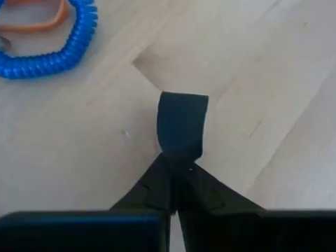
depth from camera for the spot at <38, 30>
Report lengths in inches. About 4.0 inches.
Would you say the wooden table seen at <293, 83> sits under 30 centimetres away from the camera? Yes
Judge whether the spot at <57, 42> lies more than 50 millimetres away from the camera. Yes
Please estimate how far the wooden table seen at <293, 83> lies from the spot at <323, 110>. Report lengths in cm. Best guess: 2.8 centimetres.
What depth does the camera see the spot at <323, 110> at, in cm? Maybe 15.4 centimetres.
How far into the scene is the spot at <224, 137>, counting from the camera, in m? It's roughly 0.130 metres from the lens.
